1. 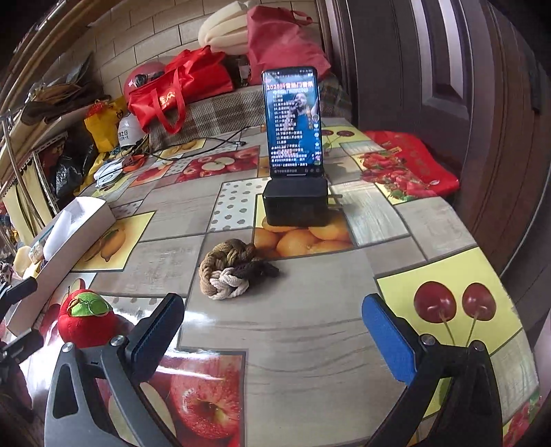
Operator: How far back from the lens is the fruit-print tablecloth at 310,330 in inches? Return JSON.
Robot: {"result_in": 5.3}
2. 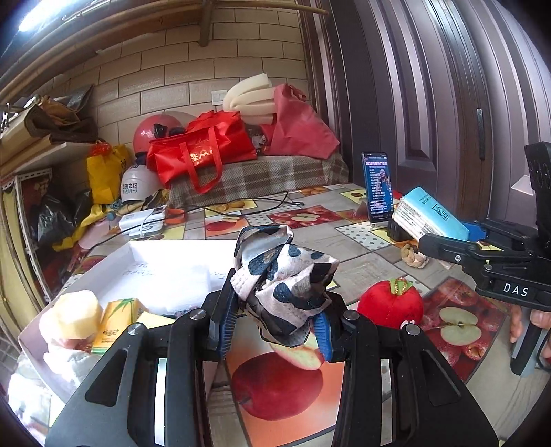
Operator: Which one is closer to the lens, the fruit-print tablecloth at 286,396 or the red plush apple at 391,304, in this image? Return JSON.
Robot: {"result": "fruit-print tablecloth"}
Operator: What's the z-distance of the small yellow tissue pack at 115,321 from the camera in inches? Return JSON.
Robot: {"result_in": 6.0}
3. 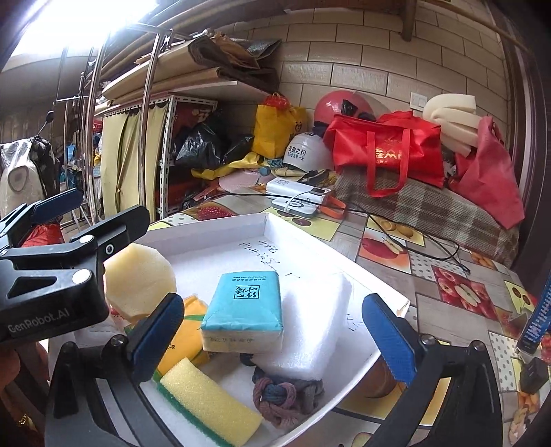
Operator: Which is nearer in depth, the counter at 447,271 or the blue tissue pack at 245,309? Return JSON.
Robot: {"result": "blue tissue pack"}
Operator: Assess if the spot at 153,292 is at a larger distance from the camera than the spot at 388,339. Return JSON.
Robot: {"result": true}
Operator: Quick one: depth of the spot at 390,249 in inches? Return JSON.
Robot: {"result_in": 14.9}
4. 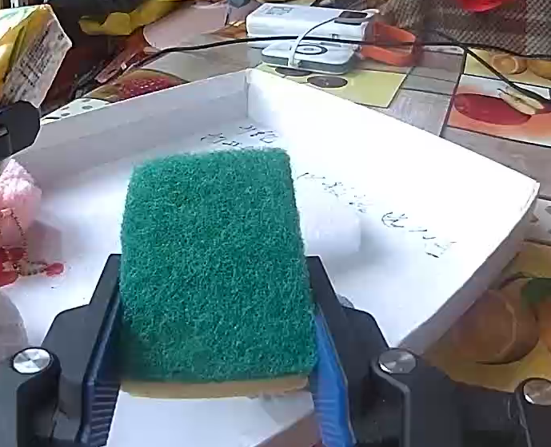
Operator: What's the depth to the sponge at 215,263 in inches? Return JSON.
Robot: {"result_in": 4.3}
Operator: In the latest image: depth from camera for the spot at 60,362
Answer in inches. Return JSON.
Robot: {"result_in": 3.1}
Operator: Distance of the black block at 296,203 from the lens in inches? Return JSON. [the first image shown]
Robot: {"result_in": 8.1}
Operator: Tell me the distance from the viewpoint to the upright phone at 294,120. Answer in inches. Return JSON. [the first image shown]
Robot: {"result_in": 9.9}
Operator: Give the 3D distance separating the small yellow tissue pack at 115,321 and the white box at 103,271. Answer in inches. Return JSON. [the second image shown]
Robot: {"result_in": 7.1}
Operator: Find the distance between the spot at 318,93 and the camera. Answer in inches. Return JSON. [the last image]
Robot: {"result_in": 13.5}
